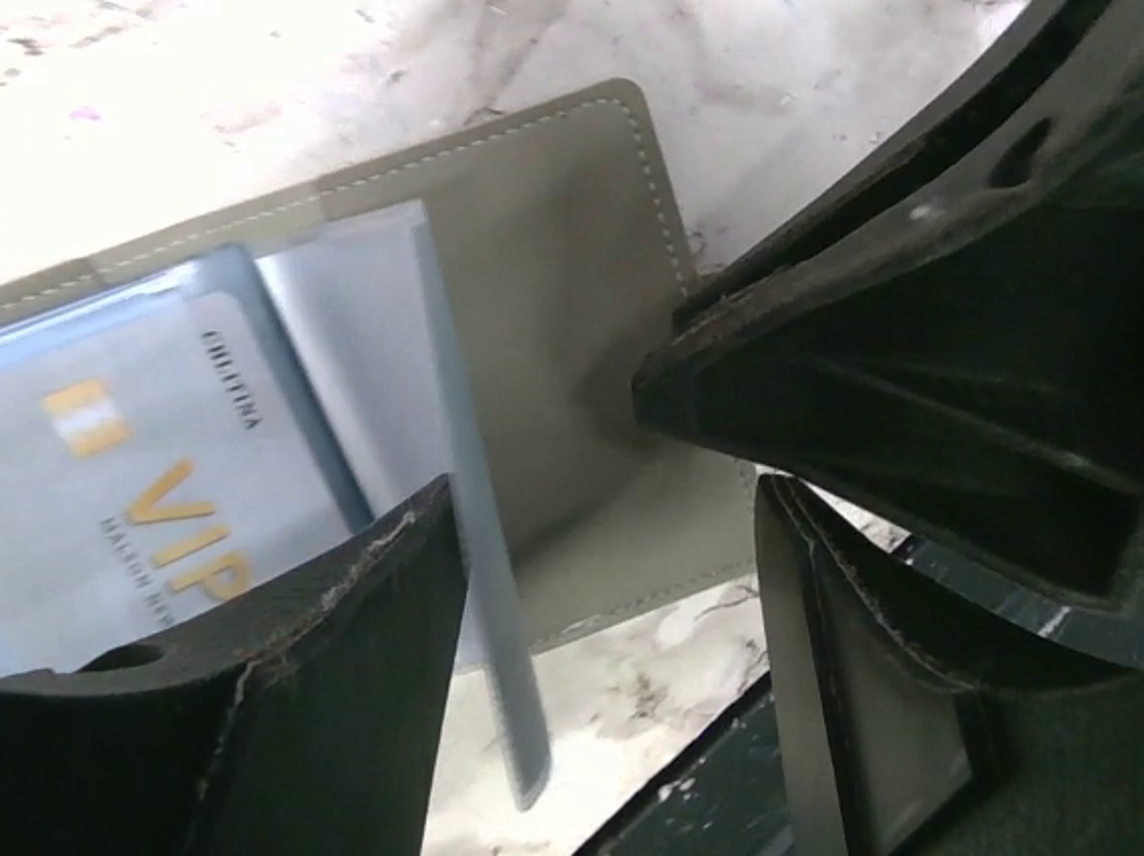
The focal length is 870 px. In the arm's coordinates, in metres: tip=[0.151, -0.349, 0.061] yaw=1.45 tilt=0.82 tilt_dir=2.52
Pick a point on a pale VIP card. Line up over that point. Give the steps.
Pale VIP card: at (97, 469)
Where the gripper would land: (567, 463)
Error right in the picture ≈ -0.078 m
Error up in the picture ≈ 0.006 m
Picture right, in the arm's axes = (cos(yaw), sin(yaw)) = (cos(1.45), sin(1.45)) = (0.121, 0.993)
Picture up, in the arm's axes = (-sin(yaw), cos(yaw)) = (-0.993, 0.121)
Move = error right × picture right + error up × picture up = -0.078 × (0.121, 0.993) + 0.006 × (-0.993, 0.121) = (-0.015, -0.077) m
Target = tip + move = (0.151, -0.349) + (-0.015, -0.077) = (0.136, -0.426) m
Length of the move = √((-0.015)² + (-0.077)²) = 0.078 m
Already lined up (within 0.02 m)? 0.078 ≥ 0.02, so no
